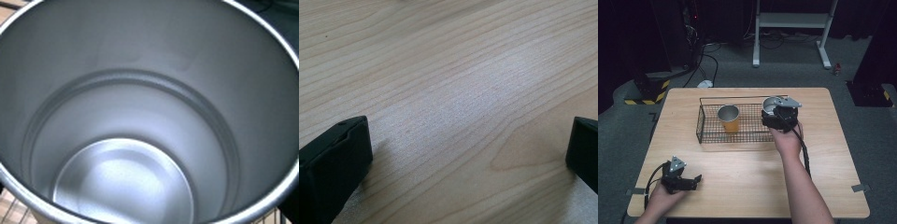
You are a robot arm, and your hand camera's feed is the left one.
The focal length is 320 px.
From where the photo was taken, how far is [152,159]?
124 mm

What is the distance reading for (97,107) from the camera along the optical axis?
0.11m

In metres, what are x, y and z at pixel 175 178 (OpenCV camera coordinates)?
(0.009, 0.024, 0.119)

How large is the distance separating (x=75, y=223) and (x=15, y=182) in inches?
0.48

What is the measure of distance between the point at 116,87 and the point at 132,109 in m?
0.01

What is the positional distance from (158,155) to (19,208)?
0.518 feet

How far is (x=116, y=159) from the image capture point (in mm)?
123

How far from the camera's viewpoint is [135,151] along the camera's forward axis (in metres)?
0.12

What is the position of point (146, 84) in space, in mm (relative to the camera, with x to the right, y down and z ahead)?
(-1, -10, 110)

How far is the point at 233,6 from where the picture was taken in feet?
0.28

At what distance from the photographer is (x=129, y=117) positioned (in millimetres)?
120

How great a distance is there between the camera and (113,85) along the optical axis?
0.357 ft

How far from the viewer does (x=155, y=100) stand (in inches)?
4.45

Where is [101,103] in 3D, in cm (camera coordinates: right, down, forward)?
(-1.7, -0.3, 11.2)

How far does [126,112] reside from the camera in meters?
0.12
